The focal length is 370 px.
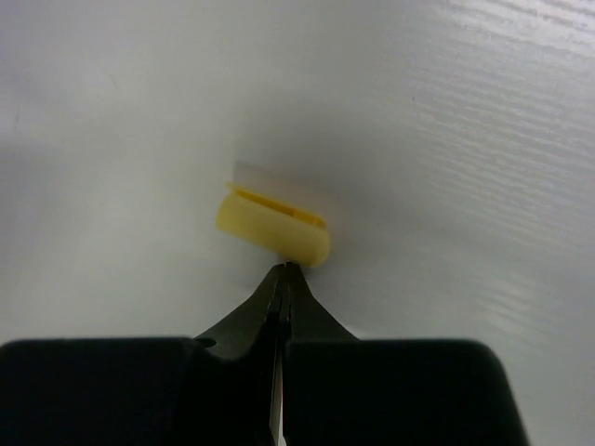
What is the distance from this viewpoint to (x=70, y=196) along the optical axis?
170 millimetres

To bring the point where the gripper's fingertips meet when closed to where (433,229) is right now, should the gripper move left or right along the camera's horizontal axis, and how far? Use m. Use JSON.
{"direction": "right", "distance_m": 0.053}

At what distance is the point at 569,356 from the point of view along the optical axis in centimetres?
13.3

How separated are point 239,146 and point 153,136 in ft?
0.123

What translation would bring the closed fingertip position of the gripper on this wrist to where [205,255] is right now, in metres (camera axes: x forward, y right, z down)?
(0.011, -0.036, -0.006)

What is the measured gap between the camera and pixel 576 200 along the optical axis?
0.116 metres

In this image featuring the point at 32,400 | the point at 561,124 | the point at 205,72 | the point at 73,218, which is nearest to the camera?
the point at 32,400

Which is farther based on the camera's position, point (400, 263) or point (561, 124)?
point (400, 263)

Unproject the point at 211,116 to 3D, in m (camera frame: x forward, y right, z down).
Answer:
(0.139, -0.033, -0.041)

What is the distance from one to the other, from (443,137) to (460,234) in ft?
0.114

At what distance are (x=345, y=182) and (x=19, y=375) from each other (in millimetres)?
114

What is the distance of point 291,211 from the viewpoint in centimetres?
13.8

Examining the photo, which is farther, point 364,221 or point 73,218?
point 73,218

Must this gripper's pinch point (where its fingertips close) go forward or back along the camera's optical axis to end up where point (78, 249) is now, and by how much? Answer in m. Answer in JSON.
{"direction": "forward", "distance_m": 0.030}

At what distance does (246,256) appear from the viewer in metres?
0.155

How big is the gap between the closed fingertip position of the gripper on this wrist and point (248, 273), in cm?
1.8

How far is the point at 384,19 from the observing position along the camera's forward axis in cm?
11.4

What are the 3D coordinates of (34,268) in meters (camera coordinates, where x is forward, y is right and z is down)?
(0.192, -0.139, 0.022)

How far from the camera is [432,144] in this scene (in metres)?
0.122

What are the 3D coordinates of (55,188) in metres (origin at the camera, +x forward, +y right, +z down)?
(0.171, -0.114, -0.018)

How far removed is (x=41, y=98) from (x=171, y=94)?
0.211 feet

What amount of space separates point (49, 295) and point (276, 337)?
0.575ft

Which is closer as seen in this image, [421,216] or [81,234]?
[421,216]

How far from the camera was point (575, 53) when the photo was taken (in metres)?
0.105

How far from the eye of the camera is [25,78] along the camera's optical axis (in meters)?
0.156

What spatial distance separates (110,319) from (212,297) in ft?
0.212

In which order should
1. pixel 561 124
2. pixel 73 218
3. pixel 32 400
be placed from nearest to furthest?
1. pixel 32 400
2. pixel 561 124
3. pixel 73 218
